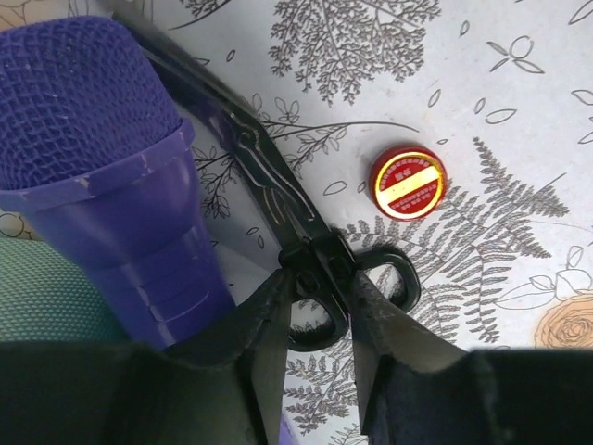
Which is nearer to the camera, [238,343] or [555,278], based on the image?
[238,343]

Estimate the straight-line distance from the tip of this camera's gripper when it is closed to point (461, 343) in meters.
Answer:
0.075

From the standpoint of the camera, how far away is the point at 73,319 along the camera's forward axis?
0.120m

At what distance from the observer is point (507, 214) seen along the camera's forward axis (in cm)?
14.2

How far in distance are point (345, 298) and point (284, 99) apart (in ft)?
0.251

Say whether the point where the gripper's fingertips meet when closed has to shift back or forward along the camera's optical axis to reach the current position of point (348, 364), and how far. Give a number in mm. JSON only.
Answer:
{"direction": "forward", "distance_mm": 27}

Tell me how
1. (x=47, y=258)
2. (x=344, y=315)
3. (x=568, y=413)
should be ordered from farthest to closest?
(x=344, y=315), (x=47, y=258), (x=568, y=413)

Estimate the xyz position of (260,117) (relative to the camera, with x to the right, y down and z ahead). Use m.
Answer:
(-0.011, -0.034, 0.129)

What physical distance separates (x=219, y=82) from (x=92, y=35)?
0.138ft

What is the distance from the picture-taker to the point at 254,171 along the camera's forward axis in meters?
0.134

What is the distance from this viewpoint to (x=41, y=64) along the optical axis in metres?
0.084

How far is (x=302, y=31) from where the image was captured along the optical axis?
0.118 metres

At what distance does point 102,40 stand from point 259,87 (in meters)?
0.048

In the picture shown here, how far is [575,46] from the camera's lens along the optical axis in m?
0.117

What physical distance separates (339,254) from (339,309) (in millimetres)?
25

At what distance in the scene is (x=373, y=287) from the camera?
0.117 m

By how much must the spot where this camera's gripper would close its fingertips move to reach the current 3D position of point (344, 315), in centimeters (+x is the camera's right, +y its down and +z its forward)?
(1.0, 1.7, 0.9)

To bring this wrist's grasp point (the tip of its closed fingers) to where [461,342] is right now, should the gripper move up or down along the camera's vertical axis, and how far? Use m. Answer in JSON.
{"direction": "down", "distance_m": 0.033}

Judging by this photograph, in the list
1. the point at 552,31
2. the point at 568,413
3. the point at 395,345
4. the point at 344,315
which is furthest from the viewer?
the point at 344,315

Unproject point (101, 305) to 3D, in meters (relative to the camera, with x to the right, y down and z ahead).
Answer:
(-0.060, 0.026, 0.126)

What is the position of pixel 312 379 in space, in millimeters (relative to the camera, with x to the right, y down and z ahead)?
(8, 71, 180)

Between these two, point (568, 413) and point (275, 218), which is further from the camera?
point (275, 218)

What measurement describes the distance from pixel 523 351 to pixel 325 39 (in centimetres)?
10.9

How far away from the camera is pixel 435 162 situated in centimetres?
12.8

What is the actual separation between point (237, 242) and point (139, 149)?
6.4 centimetres

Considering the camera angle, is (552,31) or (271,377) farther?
(552,31)

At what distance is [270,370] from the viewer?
0.090 m
